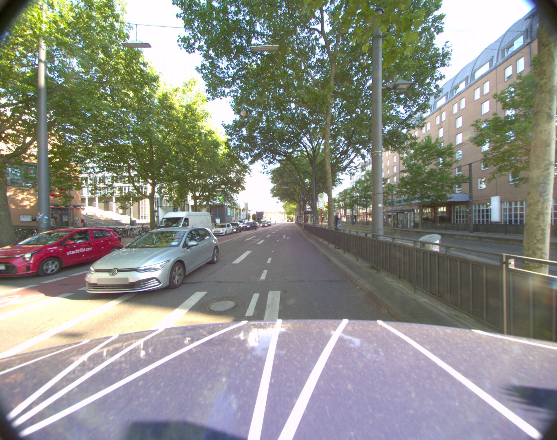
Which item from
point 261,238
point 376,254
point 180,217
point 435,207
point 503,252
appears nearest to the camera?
point 376,254

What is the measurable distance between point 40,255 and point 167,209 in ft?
234

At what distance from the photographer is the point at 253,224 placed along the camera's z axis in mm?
36475

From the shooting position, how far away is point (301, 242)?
1443 centimetres

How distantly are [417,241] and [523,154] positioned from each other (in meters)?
8.75

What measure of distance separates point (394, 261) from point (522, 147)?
51.2ft

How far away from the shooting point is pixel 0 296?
4.94m

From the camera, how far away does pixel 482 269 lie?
2.22 meters

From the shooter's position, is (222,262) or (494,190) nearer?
(222,262)

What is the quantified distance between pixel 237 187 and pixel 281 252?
25255 millimetres

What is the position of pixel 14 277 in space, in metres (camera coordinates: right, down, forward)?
(-7.45, 1.54, 5.50)

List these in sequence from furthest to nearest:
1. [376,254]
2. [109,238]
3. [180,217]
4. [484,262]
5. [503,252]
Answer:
[180,217], [503,252], [109,238], [484,262], [376,254]

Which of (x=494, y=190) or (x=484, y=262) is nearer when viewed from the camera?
(x=484, y=262)

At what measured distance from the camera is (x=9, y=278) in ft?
18.5

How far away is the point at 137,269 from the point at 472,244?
17668 millimetres

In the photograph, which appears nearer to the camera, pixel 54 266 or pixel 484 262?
pixel 54 266

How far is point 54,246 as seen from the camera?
6.53 meters

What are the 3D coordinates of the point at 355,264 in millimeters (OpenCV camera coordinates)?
(2537, 1403, 6533)

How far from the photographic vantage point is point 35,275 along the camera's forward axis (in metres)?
5.89

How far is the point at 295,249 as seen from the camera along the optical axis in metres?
11.0

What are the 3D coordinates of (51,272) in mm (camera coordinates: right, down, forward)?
(-7269, 1588, 6235)

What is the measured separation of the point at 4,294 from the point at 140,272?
4443mm

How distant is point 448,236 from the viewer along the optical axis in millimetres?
16531
